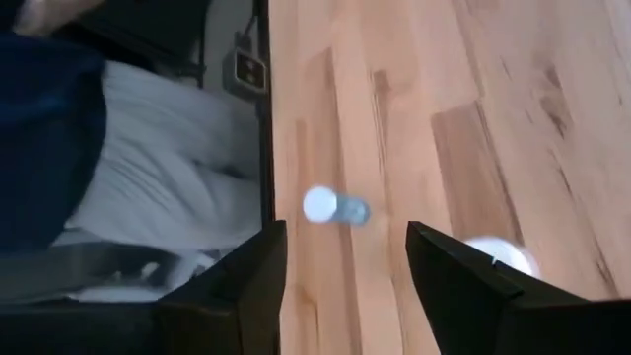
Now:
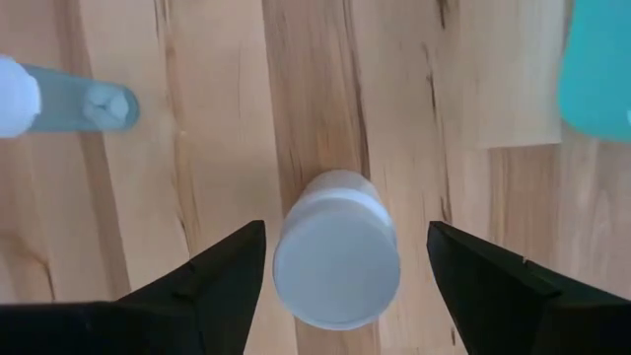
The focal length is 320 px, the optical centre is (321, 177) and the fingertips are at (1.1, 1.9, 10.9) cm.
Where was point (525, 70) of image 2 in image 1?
out of view
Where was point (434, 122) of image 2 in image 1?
[571, 198]
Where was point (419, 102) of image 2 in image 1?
[555, 186]
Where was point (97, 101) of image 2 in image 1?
[351, 207]
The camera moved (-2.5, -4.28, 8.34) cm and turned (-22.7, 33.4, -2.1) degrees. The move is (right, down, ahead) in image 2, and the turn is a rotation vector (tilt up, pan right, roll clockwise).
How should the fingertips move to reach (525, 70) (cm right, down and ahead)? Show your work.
In image 1: out of view, so can't triangulate
Depth ~ 12.7 cm
Right of the camera = (x - centre x) * depth / focal length = (525 - 321) * 12.7 / 320 = 8.1 cm
Down from the camera = (y - centre y) * depth / focal length = (70 - 177) * 12.7 / 320 = -4.2 cm
From the fingertips = (right, down, depth) - fingertips = (8.1, -4.2, 12.7) - (1.1, 1.9, 10.9) = (7.0, -6.1, 1.8) cm
If I closed now, would that point be between the fingertips? no
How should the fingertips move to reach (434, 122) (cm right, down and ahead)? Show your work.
In image 1: (571, 198)
Lens distortion: small
Without the rotation = (571, 198) rotated by (22.7, -33.4, 2.1) degrees = (351, 78)
Disparity in x = 351 - 434 = -83 px
Pixels from centre = 351 - 321 = 30 px
Depth = (focal length * move right - pixels from centre * move ahead) / disparity = (320 * (-2.5) - 30 * 8.34) / (-83) = (-800 - 250.2) / (-83) = -1050.2 / (-83) = 12.7 cm
Right of the camera = (x - centre x) * depth / focal length = (434 - 321) * 12.7 / 320 = 4.5 cm
Down from the camera = (y - centre y) * depth / focal length = (122 - 177) * 12.7 / 320 = -2.2 cm
From the fingertips = (right, down, depth) - fingertips = (4.5, -2.2, 12.7) - (1.1, 1.9, 10.9) = (3.4, -4.1, 1.8) cm
If I closed now, would that point be between the fingertips? no
